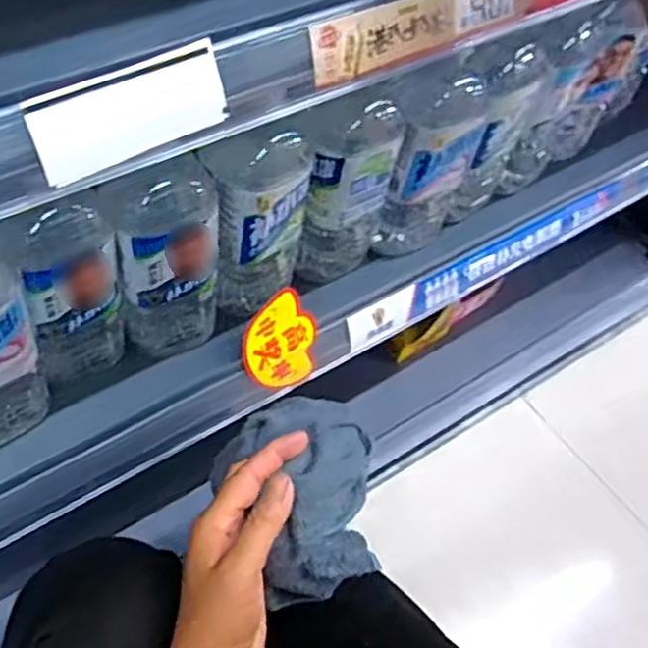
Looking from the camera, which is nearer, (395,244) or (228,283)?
(228,283)

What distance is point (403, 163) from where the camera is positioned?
2.064 feet

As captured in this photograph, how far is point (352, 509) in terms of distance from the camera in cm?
48.4

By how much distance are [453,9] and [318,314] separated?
30.2 cm

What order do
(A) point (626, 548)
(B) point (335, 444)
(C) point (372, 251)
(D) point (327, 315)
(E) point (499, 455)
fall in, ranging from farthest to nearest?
(E) point (499, 455) > (A) point (626, 548) > (C) point (372, 251) > (D) point (327, 315) > (B) point (335, 444)

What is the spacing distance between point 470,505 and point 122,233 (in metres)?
0.908

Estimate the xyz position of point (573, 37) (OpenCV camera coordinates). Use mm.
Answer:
(224, -260, 681)

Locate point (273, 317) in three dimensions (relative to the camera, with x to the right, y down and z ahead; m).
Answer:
(-0.046, -0.005, 0.615)

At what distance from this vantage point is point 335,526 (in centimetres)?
47.0

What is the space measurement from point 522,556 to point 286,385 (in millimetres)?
707

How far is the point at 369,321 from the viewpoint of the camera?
0.698 meters

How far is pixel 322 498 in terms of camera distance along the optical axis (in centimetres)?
46.6

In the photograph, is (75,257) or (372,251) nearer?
(75,257)

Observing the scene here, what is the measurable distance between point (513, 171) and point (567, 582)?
0.689 m

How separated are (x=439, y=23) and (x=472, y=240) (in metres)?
0.410

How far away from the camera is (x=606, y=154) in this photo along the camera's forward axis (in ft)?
2.587

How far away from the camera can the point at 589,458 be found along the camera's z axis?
1.156 meters

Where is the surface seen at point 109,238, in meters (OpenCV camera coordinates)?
(-0.154, -0.062, 0.487)

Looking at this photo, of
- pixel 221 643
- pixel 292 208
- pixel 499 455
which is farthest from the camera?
pixel 499 455

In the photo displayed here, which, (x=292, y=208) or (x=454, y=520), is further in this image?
(x=454, y=520)

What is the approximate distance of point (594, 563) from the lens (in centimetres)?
112.1

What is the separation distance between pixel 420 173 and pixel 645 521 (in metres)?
0.734

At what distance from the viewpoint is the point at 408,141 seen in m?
0.611
